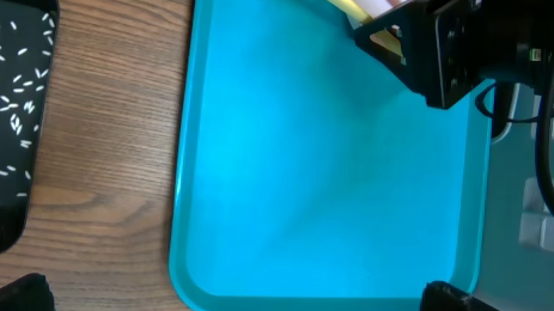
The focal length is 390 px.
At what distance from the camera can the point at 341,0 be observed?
334 mm

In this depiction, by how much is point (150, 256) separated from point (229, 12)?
0.210 m

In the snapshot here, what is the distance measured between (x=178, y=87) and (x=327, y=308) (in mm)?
230

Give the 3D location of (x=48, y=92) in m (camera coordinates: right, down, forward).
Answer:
(-0.170, -0.047, 0.272)

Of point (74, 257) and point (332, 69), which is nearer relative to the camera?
point (74, 257)

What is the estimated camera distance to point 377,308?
369mm

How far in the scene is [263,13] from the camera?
0.334 metres

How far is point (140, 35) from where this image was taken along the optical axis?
11.67 inches

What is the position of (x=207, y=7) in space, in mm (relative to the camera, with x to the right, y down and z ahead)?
(-57, -120, 312)

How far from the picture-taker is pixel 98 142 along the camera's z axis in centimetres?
28.5

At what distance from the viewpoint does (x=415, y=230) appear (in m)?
0.392

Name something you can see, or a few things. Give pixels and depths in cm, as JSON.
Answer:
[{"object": "wood-grain table", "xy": [117, 121], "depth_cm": 29.0}]

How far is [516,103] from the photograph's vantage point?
395mm

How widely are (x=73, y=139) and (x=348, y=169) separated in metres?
0.235

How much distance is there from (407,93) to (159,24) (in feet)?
0.782

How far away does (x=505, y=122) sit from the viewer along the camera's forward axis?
0.402m

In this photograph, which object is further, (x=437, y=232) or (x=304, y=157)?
(x=437, y=232)

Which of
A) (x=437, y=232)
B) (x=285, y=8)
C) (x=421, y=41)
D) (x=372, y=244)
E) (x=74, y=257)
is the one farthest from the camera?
(x=437, y=232)
